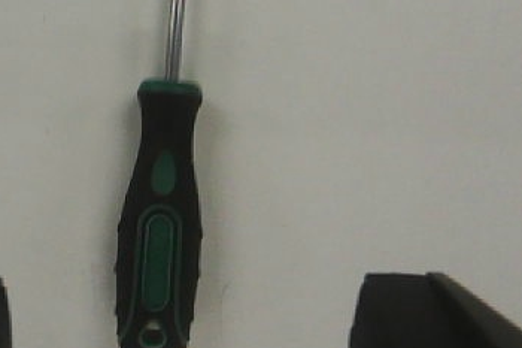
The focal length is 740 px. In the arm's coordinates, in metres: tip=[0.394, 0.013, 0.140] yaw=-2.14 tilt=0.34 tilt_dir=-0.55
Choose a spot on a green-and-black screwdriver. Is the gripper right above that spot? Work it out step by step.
Green-and-black screwdriver: at (158, 230)
Going straight down, the gripper lands at: (179, 200)
Offset right in the picture ≈ -0.007 m
Offset up in the picture ≈ -0.012 m
Picture right, in the arm's axes = (cos(yaw), sin(yaw)) = (cos(-2.14), sin(-2.14)) = (-0.539, -0.842)
Picture up, in the arm's axes = (-sin(yaw), cos(yaw)) = (0.842, -0.539)
Move = offset right * picture right + offset up * picture up = -0.007 * (-0.539, -0.842) + (-0.012) * (0.842, -0.539) = (-0.006, 0.012) m
Goal = tip + move = (0.394, 0.013) + (-0.006, 0.012) = (0.388, 0.025) m
Length of the move = sqrt((-0.006)^2 + 0.012^2) = 0.013 m
Lined up (within 0.02 m)? 0.013 < 0.02, so yes
